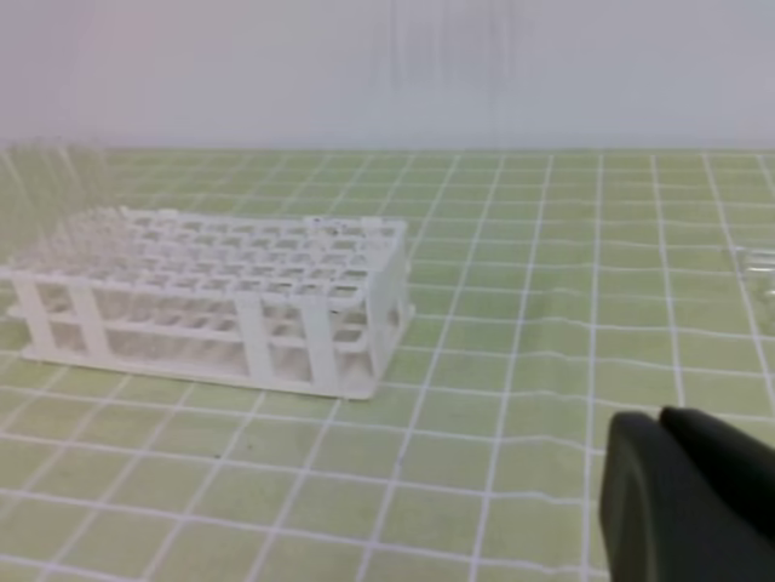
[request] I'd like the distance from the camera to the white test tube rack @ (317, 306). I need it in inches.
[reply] 16.3 in
